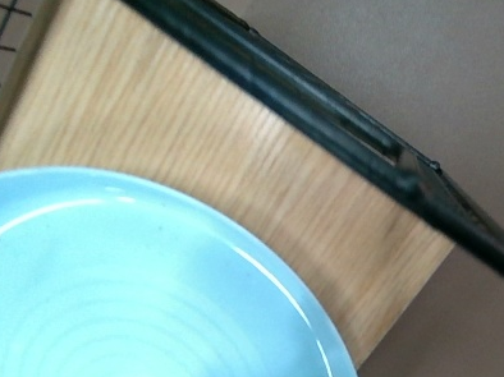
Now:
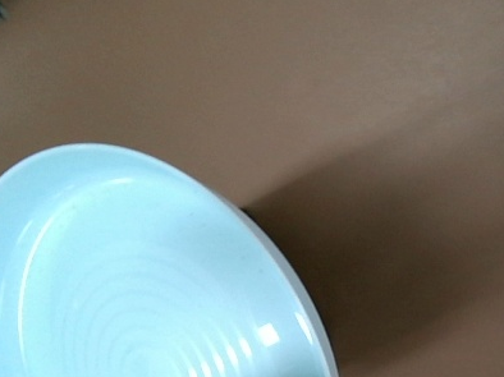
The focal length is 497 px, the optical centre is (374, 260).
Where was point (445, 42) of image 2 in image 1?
out of view
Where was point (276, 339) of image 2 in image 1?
moved
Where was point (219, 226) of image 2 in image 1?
moved
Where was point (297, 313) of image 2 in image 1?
moved
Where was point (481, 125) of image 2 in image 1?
out of view
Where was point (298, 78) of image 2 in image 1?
out of view
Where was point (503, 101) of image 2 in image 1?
out of view
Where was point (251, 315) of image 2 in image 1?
moved
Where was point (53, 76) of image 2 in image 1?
out of view
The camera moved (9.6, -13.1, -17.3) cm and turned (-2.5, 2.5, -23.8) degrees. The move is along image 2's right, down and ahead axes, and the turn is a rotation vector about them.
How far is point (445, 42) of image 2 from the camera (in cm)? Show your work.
Same point in image 1: out of view, so can't triangulate
Estimated depth ~ 40.9 cm
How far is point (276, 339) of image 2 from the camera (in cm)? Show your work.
Same point in image 1: it moved, so can't triangulate
Estimated depth ~ 17.7 cm
